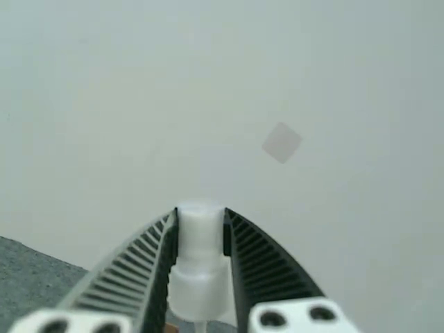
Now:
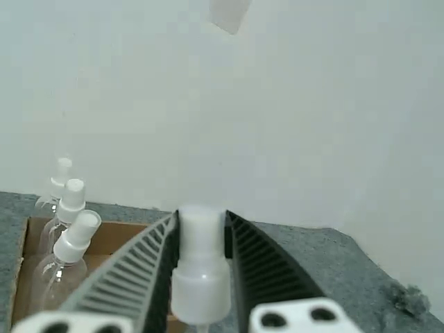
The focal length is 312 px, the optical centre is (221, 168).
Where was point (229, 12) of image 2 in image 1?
[285, 151]
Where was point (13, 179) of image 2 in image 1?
[72, 249]
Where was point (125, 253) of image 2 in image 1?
on the gripper
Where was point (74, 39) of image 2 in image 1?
[158, 151]
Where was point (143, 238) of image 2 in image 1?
on the gripper
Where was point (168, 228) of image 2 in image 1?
on the gripper
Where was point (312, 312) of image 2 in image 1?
on the gripper
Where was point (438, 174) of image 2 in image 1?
out of view
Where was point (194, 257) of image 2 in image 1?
moved
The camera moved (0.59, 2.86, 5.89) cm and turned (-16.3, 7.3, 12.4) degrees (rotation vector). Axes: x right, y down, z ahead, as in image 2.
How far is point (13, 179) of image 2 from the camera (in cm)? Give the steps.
Same point in image 1: (72, 249)
Lens distortion: small
Without the rotation = (72, 249) rotated by (16.3, -7.3, -12.4) degrees = (41, 196)
Disparity in x = 41 - 13 = 28 px
Pixels from centre = 41 - 221 = -180 px
Depth = (focal length * move right - pixels from centre * move ahead) / disparity = (312 * 0.59 - (-180) * 5.89) / 28 = (184.08 - (-1060.2)) / 28 = 1244.28 / 28 = 44.4 cm
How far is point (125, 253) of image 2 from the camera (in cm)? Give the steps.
Same point in image 1: it moves with the camera, so can't triangulate
Estimated depth ≈ 9.8 cm
